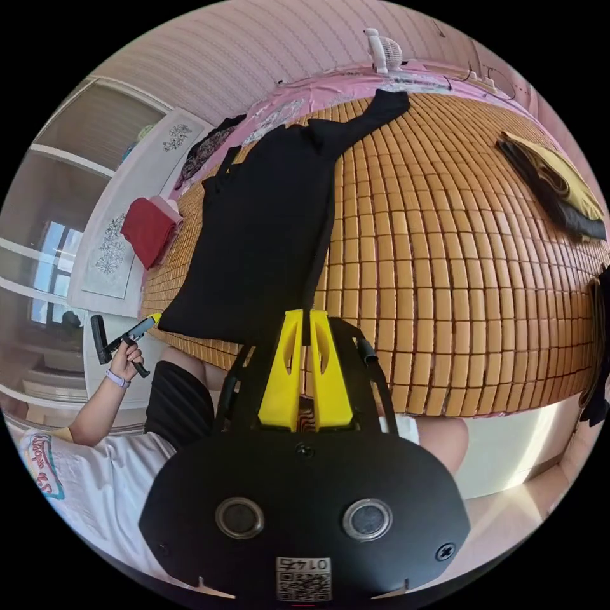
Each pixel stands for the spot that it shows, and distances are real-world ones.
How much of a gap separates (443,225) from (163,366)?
2.228 feet

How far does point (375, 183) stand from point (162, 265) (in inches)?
32.19

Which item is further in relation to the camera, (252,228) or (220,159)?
(220,159)

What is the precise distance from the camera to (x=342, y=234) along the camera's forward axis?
0.238m

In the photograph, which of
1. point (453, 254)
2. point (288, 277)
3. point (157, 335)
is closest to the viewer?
point (453, 254)

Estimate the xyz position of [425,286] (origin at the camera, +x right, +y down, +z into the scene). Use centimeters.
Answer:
(13.6, -2.9, 17.8)

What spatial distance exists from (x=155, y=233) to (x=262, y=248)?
0.611m

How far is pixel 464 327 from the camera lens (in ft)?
0.494

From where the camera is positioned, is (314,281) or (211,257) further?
(211,257)

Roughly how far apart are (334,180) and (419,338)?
27.8 centimetres

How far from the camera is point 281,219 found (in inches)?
10.97

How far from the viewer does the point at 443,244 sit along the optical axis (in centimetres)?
17.2

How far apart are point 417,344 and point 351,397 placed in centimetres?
15.1

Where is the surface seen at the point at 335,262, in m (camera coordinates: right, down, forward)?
(0.039, -0.067, 0.236)

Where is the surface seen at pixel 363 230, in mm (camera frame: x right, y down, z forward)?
(77, -111, 223)

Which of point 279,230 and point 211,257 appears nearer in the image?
point 279,230

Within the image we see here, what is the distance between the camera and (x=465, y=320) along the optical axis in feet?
0.495

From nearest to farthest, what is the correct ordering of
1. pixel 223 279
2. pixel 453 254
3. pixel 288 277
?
pixel 453 254 < pixel 288 277 < pixel 223 279

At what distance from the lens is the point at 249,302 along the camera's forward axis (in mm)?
283

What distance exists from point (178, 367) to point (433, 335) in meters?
0.576

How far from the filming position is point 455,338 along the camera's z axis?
15.4 centimetres

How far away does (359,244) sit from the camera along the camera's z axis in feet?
0.737

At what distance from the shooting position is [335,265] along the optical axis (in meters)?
0.236
